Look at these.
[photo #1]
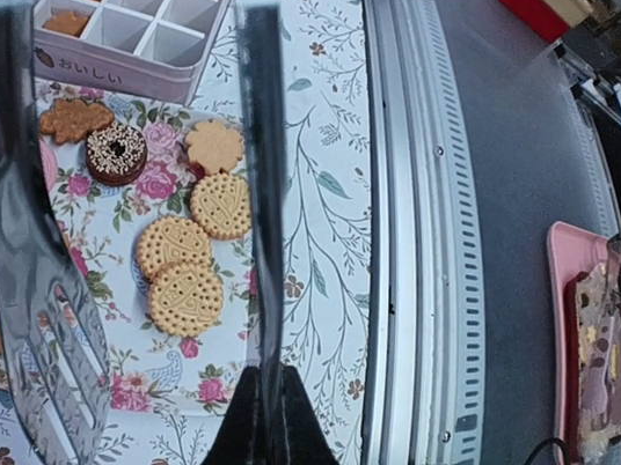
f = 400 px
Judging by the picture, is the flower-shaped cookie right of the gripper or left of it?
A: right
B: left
B
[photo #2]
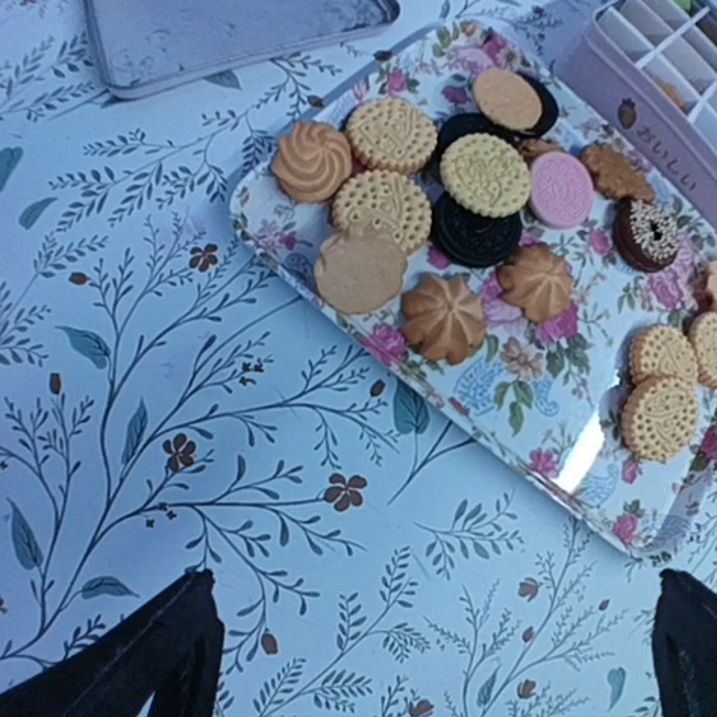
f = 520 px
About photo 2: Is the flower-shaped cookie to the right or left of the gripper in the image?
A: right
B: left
A
